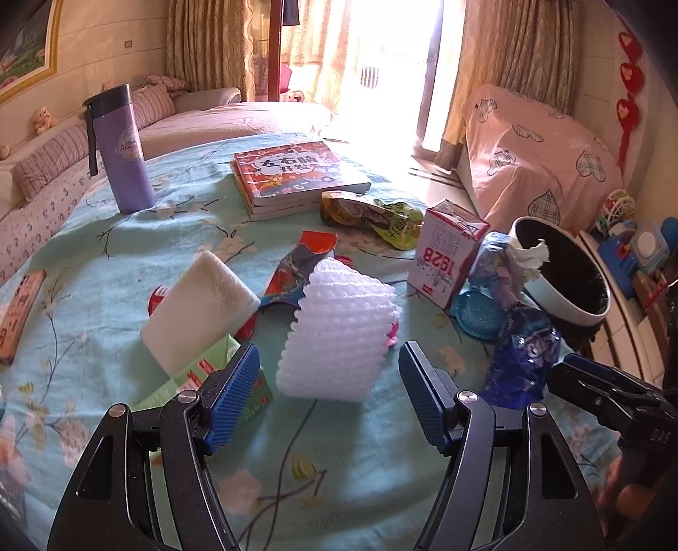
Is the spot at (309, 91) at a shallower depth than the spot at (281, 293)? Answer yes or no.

no

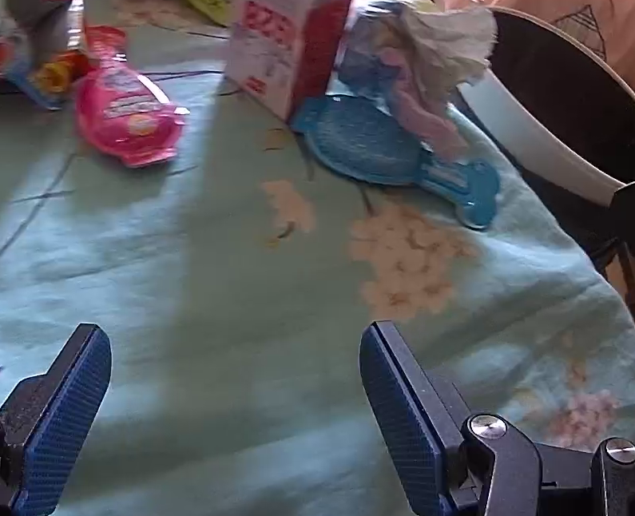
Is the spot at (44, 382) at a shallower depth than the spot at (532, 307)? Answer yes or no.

yes

